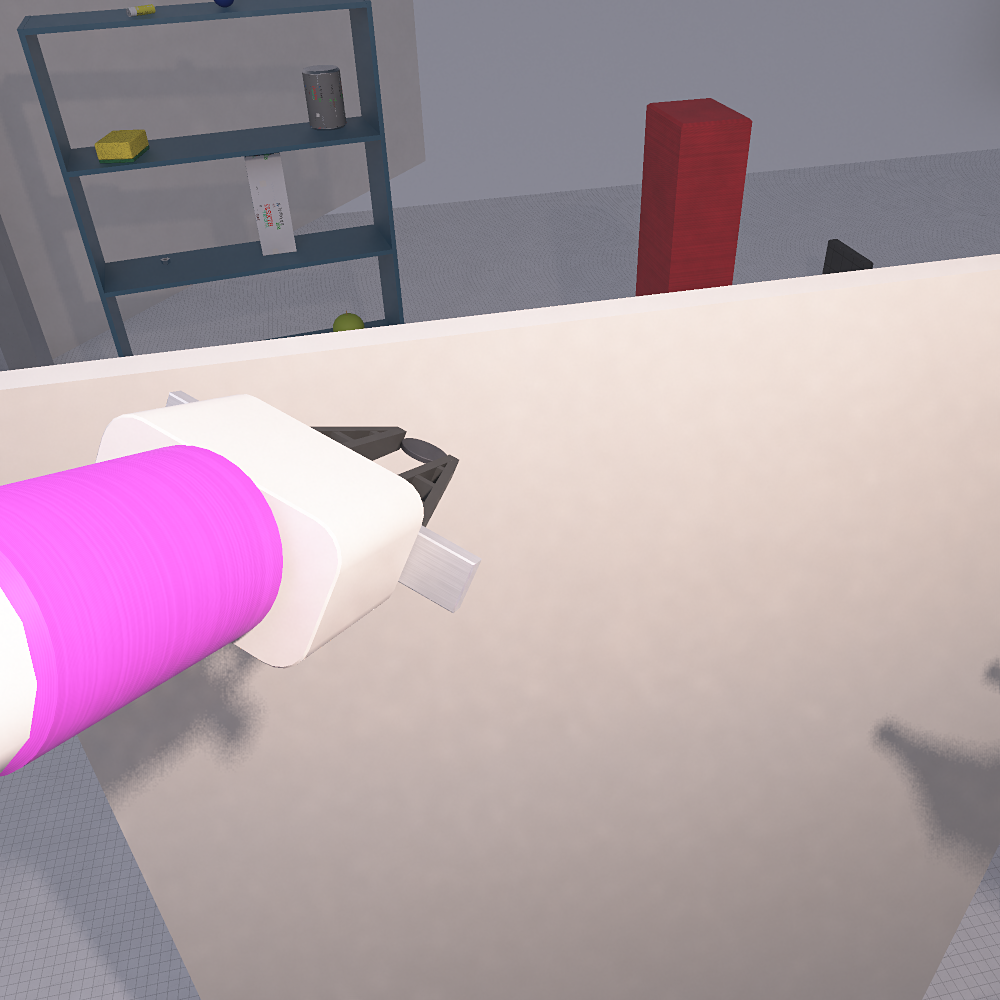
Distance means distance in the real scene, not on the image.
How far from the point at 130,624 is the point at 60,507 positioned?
0.078 ft

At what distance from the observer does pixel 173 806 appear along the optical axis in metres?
0.594

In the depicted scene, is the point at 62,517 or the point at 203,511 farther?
the point at 203,511

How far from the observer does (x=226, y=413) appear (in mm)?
234

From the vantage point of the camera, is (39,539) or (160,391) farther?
(160,391)

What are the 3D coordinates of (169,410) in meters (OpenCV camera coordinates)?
(-0.082, -0.022, 0.221)

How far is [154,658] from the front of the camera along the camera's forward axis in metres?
0.166

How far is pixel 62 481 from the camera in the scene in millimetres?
166

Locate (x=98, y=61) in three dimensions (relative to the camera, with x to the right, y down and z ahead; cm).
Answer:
(-135.3, -147.8, 301.8)

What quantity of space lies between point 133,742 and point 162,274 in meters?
1.483

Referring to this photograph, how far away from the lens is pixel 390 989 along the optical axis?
2.577ft

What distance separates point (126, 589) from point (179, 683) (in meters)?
0.409

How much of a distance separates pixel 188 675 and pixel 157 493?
391 millimetres

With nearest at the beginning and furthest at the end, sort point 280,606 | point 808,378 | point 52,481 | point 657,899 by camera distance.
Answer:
point 52,481 → point 280,606 → point 808,378 → point 657,899

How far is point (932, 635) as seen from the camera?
65.8 centimetres

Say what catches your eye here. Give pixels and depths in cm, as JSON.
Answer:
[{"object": "coin", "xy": [421, 450], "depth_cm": 32.9}]

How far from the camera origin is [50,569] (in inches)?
5.70

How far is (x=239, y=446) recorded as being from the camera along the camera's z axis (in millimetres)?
218
